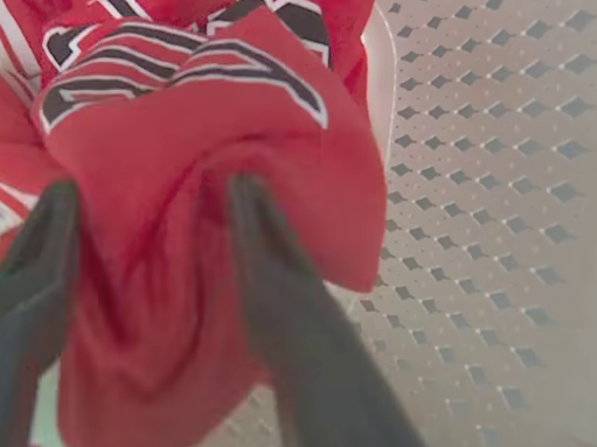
Between pixel column 550, row 144 and pixel column 394, row 306, the object deeper in the scene is pixel column 394, row 306.
The range from the camera to pixel column 539, row 444 is 193 mm.
The distance between the camera and pixel column 548, row 57 comes out to 210 mm.
Between pixel column 571, row 307 and pixel column 467, row 149, the more distant from the lens is pixel column 467, row 149.
The range from the camera to pixel column 505, row 92 is 228 mm.
